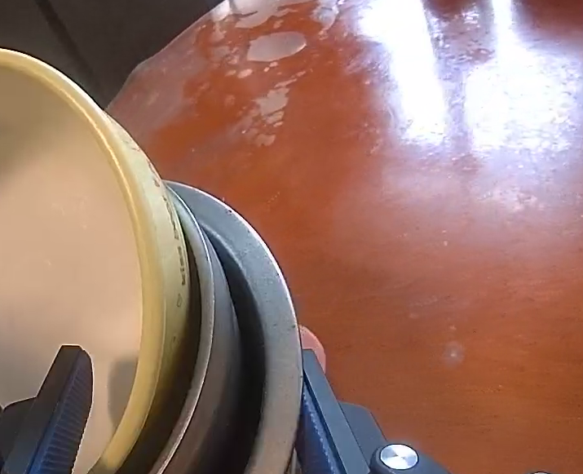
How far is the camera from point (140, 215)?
0.09 meters

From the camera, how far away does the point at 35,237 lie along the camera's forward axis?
0.425 feet

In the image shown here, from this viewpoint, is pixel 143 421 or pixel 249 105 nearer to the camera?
pixel 143 421

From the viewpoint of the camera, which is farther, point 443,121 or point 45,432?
point 443,121

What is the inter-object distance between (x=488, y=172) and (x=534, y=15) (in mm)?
216

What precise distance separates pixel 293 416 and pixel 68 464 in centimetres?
4.7

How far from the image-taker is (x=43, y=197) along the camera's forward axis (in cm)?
12.8

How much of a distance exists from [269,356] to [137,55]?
1.14 meters

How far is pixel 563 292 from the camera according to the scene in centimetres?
22.9

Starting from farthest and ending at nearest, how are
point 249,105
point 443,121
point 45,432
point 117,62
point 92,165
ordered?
point 117,62 → point 249,105 → point 443,121 → point 92,165 → point 45,432

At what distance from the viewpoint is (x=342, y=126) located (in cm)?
36.0

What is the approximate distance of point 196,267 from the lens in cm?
10.7

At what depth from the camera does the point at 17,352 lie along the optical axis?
0.13 metres

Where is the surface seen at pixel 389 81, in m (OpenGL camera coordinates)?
(0.081, 0.121, -0.381)

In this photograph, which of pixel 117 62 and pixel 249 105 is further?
pixel 117 62

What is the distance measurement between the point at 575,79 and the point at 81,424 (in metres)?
0.38

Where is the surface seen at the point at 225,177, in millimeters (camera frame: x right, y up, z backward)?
(-47, 43, -359)

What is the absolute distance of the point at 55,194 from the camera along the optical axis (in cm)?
12.7

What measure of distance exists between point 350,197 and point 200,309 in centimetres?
21.9

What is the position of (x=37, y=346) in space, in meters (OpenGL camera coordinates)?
(-0.071, -0.032, -0.129)

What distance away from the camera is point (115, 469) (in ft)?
0.28

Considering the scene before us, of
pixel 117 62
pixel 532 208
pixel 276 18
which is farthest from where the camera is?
pixel 117 62

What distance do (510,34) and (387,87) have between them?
13.0 cm
